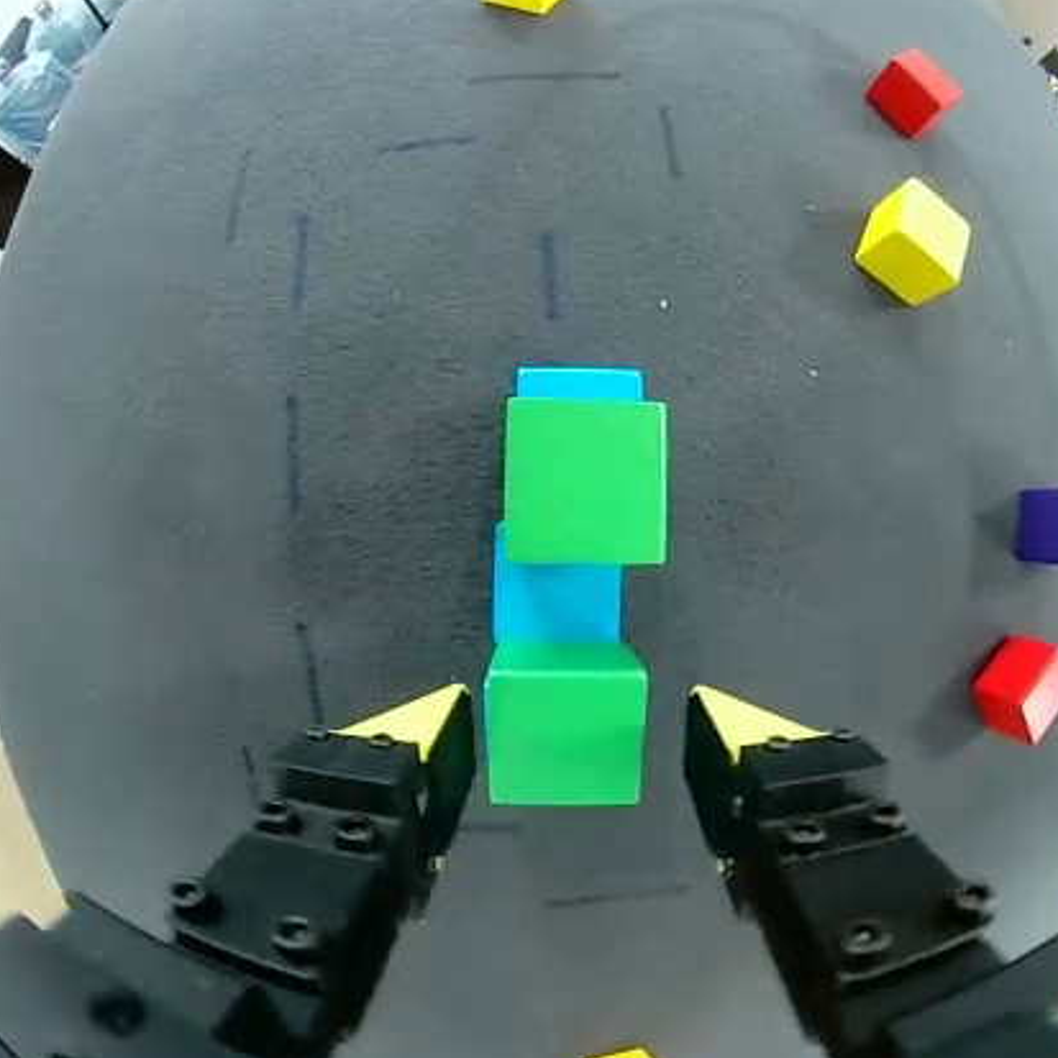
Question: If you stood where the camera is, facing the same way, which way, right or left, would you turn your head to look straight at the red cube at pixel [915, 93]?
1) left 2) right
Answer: 2

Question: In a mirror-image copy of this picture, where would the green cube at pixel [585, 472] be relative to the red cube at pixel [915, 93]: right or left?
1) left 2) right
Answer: 2

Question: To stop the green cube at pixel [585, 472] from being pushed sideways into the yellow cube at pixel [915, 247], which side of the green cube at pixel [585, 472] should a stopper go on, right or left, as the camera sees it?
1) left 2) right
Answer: 2

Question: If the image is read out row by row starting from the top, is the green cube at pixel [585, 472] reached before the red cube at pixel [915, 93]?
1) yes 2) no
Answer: 2

